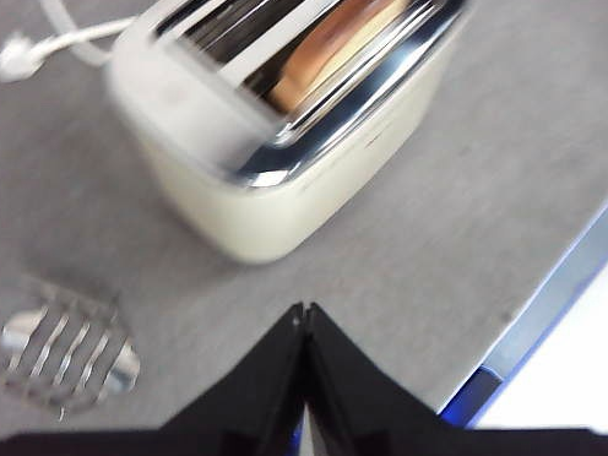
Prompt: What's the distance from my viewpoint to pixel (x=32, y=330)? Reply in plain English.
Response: The distance between the lens and pixel (x=32, y=330) is 46.0 centimetres.

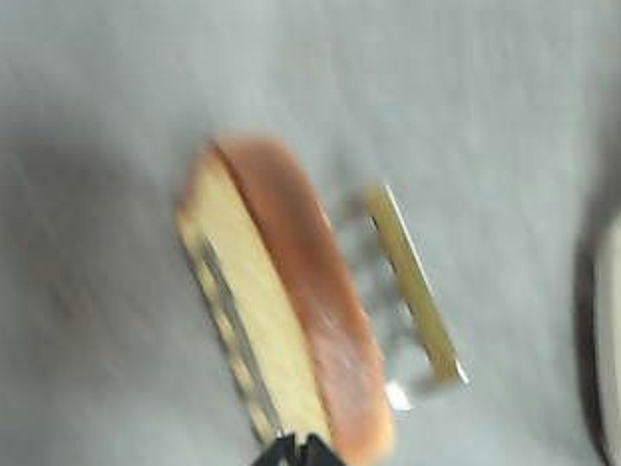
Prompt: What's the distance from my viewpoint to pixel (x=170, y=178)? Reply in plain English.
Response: The distance between the lens and pixel (x=170, y=178) is 37.6 centimetres.

